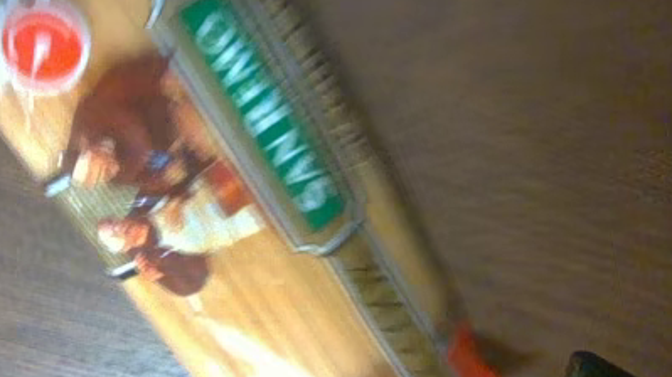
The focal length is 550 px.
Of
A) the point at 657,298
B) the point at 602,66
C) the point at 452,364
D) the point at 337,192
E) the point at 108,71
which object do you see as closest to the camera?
the point at 108,71

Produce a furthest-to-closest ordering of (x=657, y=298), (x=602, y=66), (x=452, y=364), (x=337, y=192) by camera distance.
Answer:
(x=657, y=298), (x=602, y=66), (x=452, y=364), (x=337, y=192)

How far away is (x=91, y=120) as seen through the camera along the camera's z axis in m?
0.123

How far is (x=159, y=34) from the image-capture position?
0.125 m

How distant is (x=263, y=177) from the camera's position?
0.139 meters

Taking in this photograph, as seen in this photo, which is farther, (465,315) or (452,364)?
(465,315)

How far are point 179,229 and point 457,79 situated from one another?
10.5 cm

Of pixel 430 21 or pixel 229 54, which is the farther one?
pixel 430 21

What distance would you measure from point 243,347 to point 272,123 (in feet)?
0.202

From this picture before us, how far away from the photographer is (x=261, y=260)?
0.469 ft

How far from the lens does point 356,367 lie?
0.157 meters

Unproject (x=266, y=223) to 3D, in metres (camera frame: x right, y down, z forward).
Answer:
(-0.018, 0.009, 0.141)

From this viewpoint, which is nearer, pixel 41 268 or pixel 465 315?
pixel 41 268

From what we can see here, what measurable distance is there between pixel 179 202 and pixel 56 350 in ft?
0.249

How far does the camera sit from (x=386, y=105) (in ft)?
0.590

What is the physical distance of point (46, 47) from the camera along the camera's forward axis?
11.7cm

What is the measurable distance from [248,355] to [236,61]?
0.080m

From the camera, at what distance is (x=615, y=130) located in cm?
20.7

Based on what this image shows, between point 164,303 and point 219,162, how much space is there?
4.1 cm

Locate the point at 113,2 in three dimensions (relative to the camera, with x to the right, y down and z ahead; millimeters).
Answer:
(-51, -43, 120)

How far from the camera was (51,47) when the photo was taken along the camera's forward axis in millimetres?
117

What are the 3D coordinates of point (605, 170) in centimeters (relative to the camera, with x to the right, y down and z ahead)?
(9.8, -0.7, 20.9)
